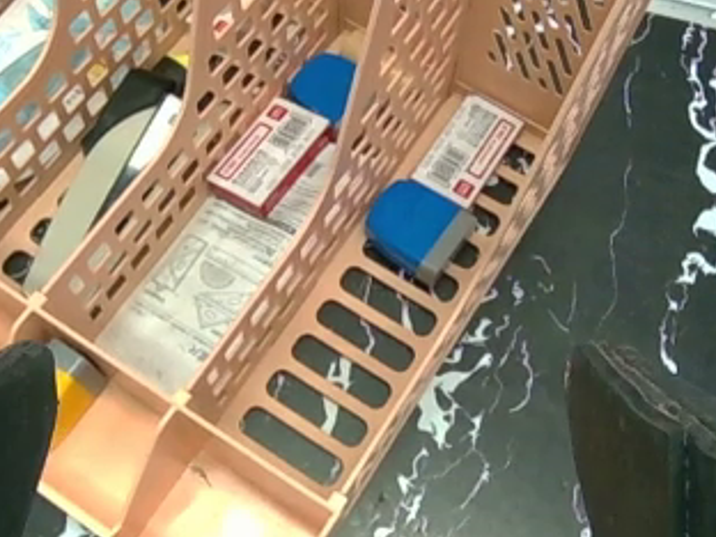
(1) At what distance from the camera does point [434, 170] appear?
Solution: It's about 0.511 m away.
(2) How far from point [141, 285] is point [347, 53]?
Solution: About 0.184 m.
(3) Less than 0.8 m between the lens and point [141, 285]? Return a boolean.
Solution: True
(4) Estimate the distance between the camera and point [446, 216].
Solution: About 0.493 m.
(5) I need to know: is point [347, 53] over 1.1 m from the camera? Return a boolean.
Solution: False
